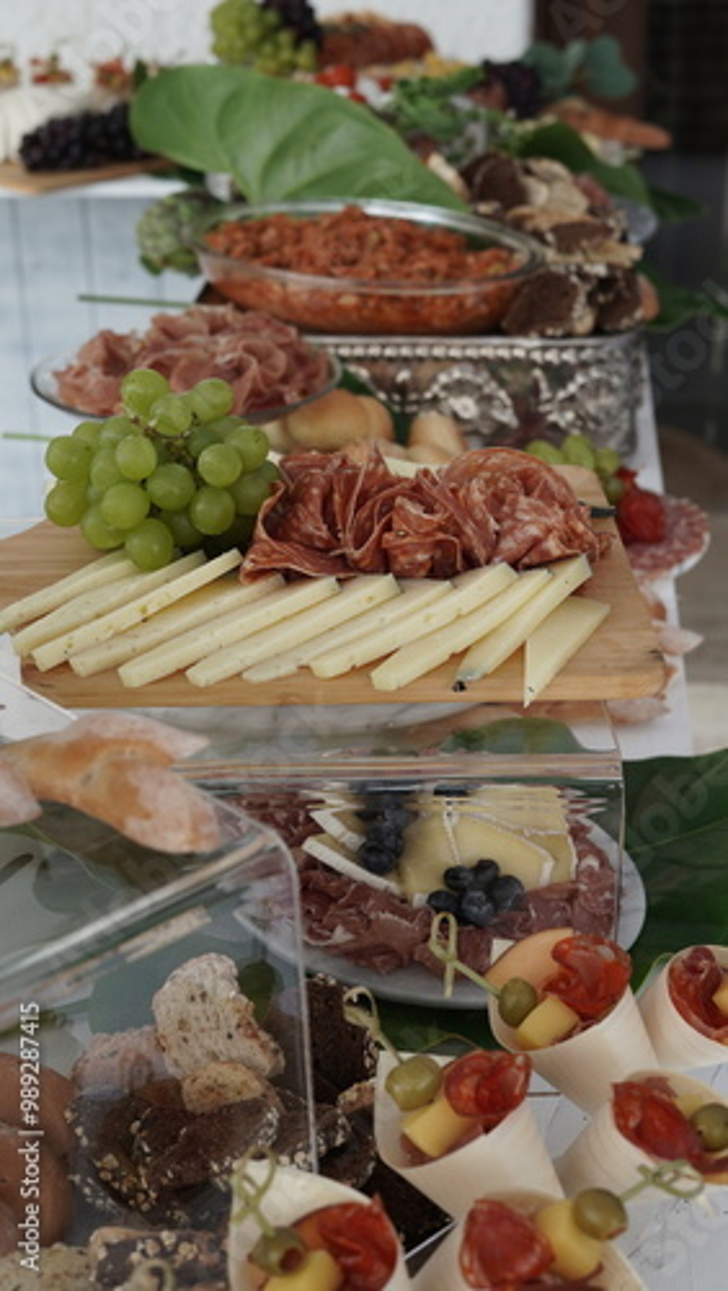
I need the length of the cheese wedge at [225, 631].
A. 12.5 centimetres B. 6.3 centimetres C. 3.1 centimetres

A

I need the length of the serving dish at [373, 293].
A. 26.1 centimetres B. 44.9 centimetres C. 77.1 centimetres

A

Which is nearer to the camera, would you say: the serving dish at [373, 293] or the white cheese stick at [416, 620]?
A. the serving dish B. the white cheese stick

B

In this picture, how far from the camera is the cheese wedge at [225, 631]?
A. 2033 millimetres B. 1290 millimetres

B

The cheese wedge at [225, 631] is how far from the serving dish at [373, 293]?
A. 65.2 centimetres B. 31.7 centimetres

A

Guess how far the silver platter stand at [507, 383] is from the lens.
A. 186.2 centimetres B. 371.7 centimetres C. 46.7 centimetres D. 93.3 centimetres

A

